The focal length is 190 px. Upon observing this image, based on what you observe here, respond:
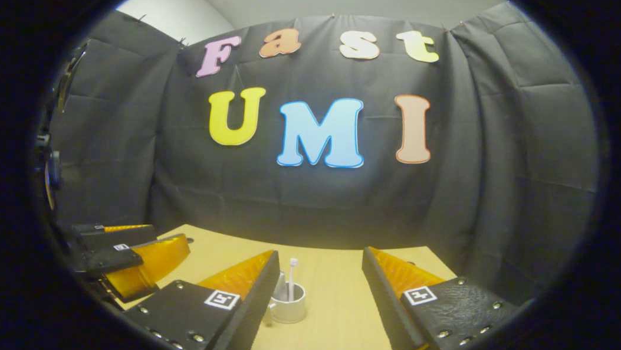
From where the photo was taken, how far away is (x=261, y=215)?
83.1 centimetres

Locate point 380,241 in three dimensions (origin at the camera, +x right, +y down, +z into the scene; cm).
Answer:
(30.0, 32.8, 73.9)

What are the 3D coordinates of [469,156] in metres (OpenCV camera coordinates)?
(0.685, -0.086, 0.605)

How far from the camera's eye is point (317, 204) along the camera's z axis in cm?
78.5

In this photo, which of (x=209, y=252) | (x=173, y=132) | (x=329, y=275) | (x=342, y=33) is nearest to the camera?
(x=329, y=275)

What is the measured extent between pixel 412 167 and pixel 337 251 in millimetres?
496

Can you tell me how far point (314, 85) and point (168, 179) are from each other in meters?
1.027

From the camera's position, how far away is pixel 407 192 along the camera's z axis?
0.715 m

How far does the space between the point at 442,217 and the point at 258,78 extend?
1.148m

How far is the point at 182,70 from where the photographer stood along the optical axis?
2.992 feet

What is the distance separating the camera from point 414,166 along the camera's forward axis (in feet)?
2.318

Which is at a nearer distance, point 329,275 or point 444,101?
point 329,275

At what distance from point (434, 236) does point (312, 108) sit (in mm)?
847

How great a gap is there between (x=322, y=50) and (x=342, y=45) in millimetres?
111

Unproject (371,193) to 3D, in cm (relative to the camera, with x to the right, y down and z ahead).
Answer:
(24.9, 8.6, 74.3)

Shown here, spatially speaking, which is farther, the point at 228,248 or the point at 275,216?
the point at 275,216

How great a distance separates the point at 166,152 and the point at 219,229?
634 millimetres

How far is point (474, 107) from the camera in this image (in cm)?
58.3

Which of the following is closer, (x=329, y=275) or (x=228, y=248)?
(x=329, y=275)

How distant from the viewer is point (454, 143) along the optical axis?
635 mm

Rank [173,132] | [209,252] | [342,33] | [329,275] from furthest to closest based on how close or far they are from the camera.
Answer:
[173,132], [342,33], [209,252], [329,275]

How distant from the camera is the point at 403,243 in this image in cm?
72.0

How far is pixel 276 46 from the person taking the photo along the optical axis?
815 mm
